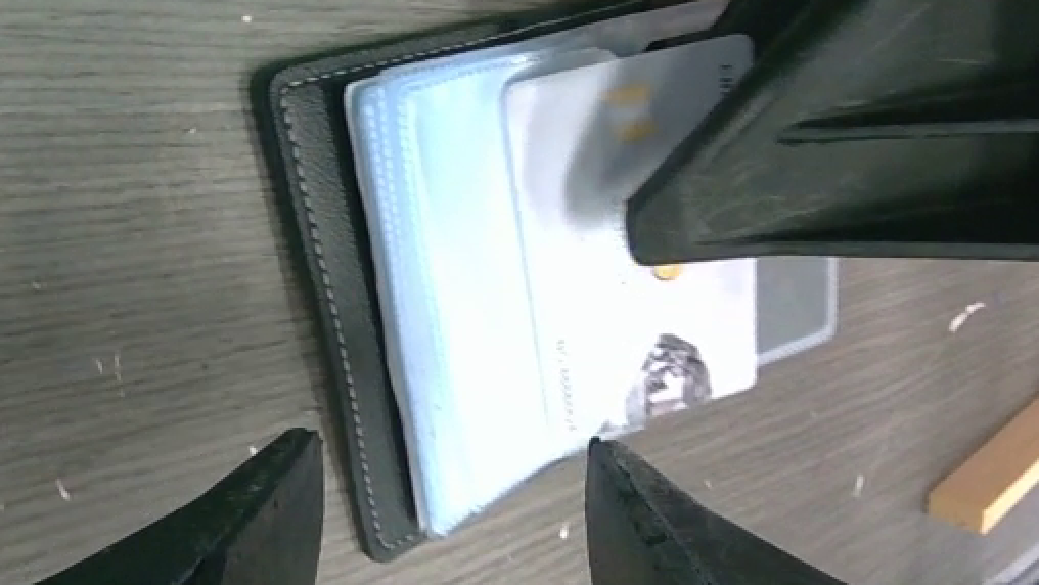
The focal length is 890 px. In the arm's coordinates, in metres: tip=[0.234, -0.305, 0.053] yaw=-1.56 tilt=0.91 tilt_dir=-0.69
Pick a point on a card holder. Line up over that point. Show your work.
Card holder: pixel (295, 86)
Going straight down, the gripper lands at: (336, 405)
Gap right in the picture: about -0.007 m
Gap up in the picture: about 0.061 m
Picture right, in the arm's axes = (cos(yaw), sin(yaw)) = (cos(-1.56), sin(-1.56)) = (0.011, -1.000)
Picture up, in the arm's axes = (-sin(yaw), cos(yaw)) = (1.000, 0.011)
Move = gap right * picture right + gap up * picture up = -0.007 * (0.011, -1.000) + 0.061 * (1.000, 0.011) = (0.061, 0.008) m
Target = tip + move = (0.234, -0.305) + (0.061, 0.008) = (0.295, -0.297) m
Distance to move = sqrt(0.061^2 + 0.008^2) = 0.062 m
Lined up already (within 0.02 m)? 0.062 >= 0.02, so no
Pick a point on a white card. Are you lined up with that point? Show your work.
White card: pixel (643, 330)
Going straight down, the gripper lands at: (336, 405)
Gap right in the picture: about 0.076 m
Gap up in the picture: about 0.008 m
Picture right, in the arm's axes = (cos(yaw), sin(yaw)) = (cos(-1.56), sin(-1.56)) = (0.011, -1.000)
Picture up, in the arm's axes = (-sin(yaw), cos(yaw)) = (1.000, 0.011)
Move = gap right * picture right + gap up * picture up = 0.076 * (0.011, -1.000) + 0.008 * (1.000, 0.011) = (0.009, -0.076) m
Target = tip + move = (0.234, -0.305) + (0.009, -0.076) = (0.243, -0.381) m
Distance to move = sqrt(0.009^2 + (-0.076)^2) = 0.077 m
Lined up (within 0.02 m)? 0.077 >= 0.02, so no
